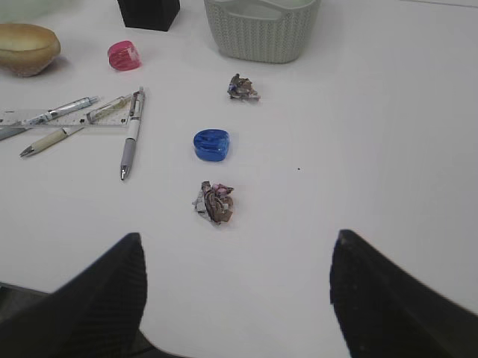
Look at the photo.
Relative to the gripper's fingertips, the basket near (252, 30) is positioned 28 millimetres to the right, 35 millimetres up and 407 millimetres forward.
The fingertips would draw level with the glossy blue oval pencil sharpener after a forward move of 295 millimetres.
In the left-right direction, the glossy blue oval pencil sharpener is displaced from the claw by 24 millimetres to the left.
